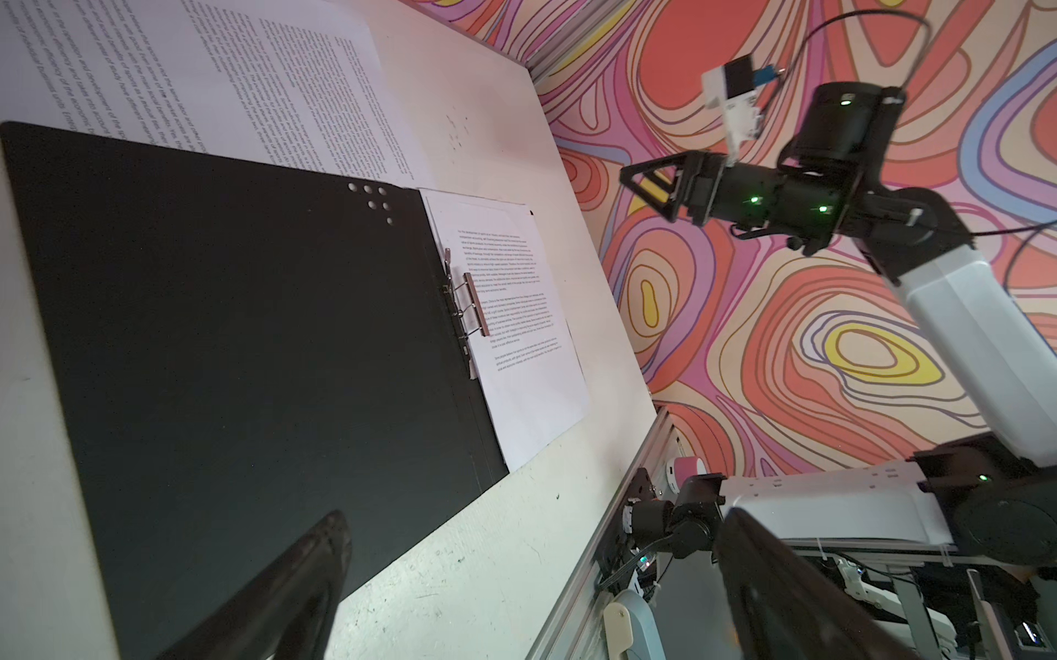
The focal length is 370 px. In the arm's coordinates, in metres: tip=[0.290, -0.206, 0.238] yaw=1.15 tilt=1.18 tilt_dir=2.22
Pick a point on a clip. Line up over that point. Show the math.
Clip: at (468, 300)
Where the gripper would land: (245, 537)
Offset right in the picture ≈ 0.151 m
Offset up in the picture ≈ 0.222 m
Picture right, in the arm's axes = (cos(yaw), sin(yaw)) = (cos(1.15), sin(1.15)) = (0.408, 0.913)
Picture up, in the arm's axes = (-sin(yaw), cos(yaw)) = (-0.913, 0.408)
Move = offset right × picture right + offset up × picture up = 0.151 × (0.408, 0.913) + 0.222 × (-0.913, 0.408) = (-0.141, 0.228) m
New position = tip + move = (0.290, -0.206) + (-0.141, 0.228) = (0.149, 0.022) m
Distance to move = √((-0.141)² + 0.228²) = 0.268 m
Lined up already (within 0.02 m)? 0.268 ≥ 0.02, so no
